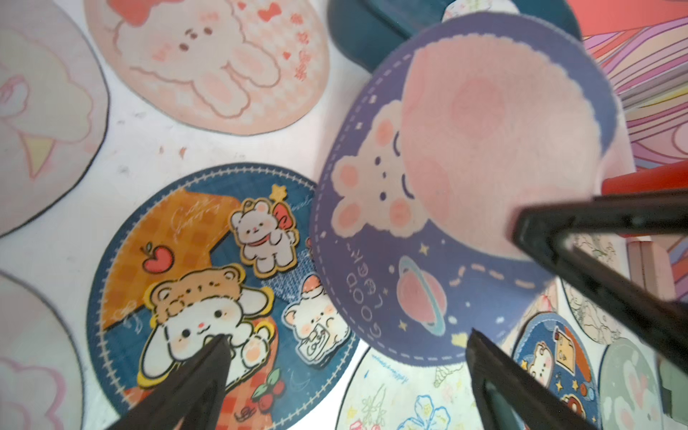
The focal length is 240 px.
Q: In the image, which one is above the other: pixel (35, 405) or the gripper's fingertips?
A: the gripper's fingertips
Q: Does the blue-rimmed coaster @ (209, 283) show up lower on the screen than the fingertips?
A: no
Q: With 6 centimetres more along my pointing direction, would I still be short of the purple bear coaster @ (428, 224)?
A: no
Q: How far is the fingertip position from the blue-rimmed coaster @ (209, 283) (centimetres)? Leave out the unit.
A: 11.4
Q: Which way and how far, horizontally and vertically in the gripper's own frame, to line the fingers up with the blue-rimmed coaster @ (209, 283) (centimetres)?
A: left: 9.2, then down: 2.6
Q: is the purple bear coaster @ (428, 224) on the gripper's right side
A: yes
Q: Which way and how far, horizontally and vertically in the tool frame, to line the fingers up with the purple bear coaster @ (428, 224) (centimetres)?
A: right: 4.4, then up: 2.5
